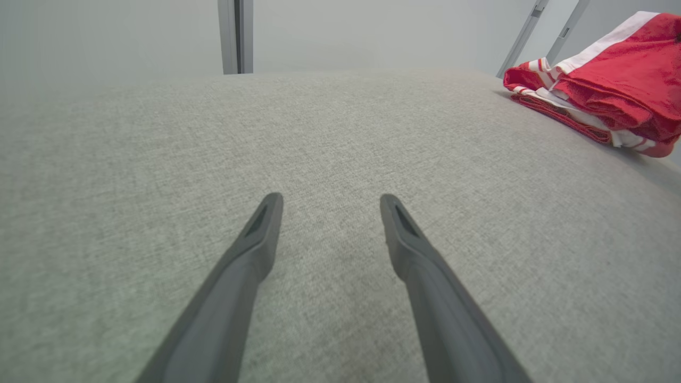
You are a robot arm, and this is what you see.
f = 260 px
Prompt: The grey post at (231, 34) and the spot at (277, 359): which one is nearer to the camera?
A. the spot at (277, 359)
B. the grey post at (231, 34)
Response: A.

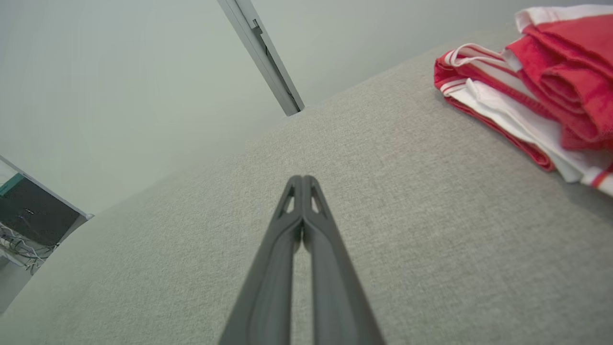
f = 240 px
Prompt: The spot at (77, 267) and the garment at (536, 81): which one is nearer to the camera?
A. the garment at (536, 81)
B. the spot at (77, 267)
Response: A.

